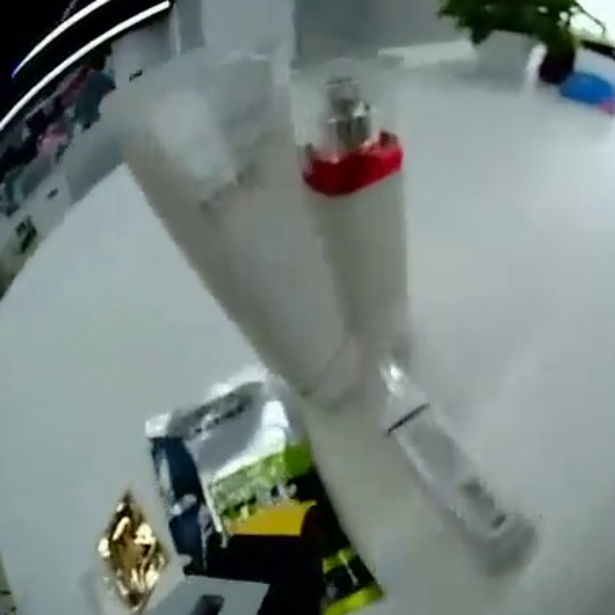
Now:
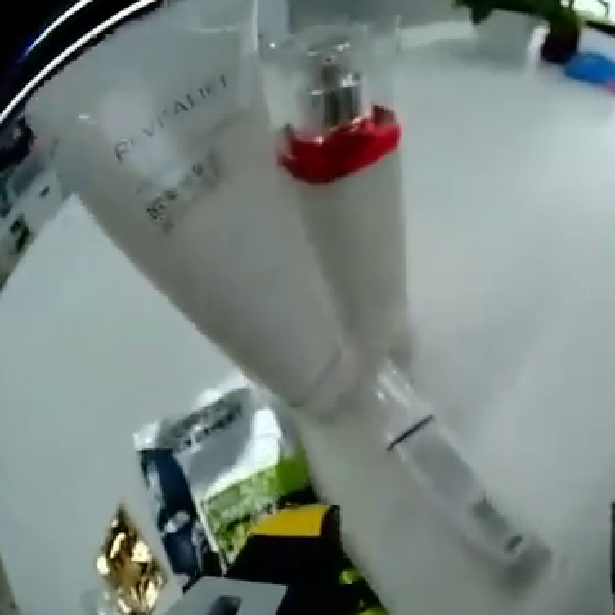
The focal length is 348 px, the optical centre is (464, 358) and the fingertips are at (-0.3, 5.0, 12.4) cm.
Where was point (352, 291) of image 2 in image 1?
[358, 292]
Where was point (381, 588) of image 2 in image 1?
[376, 566]
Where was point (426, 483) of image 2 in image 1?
[420, 467]
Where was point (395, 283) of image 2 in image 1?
[396, 285]
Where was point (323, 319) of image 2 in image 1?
[331, 317]
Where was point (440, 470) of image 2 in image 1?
[435, 456]
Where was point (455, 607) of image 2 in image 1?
[445, 587]
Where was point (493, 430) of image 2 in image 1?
[486, 422]
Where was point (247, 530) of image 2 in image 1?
[249, 514]
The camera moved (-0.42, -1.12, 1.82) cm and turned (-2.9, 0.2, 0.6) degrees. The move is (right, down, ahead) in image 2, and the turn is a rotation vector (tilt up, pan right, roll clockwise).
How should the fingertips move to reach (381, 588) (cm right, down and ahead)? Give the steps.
Same point in image 1: (376, 566)
Lens distortion: too large to triangulate
Estimated depth ~ 13.8 cm
Right of the camera ~ -4.0 cm
Down from the camera ~ 11.1 cm
Offset = (right, down, depth) - fingertips = (-4.0, 11.1, 13.8) - (-0.3, 5.0, 12.4) = (-3.7, 6.1, 1.4) cm
Would the fingertips close on that exact spot? no
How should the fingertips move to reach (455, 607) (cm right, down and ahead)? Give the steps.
Same point in image 1: (445, 587)
Lens distortion: too large to triangulate
Estimated depth ~ 13.6 cm
Right of the camera ~ -0.4 cm
Down from the camera ~ 12.0 cm
Offset = (right, down, depth) - fingertips = (-0.4, 12.0, 13.6) - (-0.3, 5.0, 12.4) = (-0.1, 7.0, 1.2) cm
Would the fingertips close on that exact spot? no
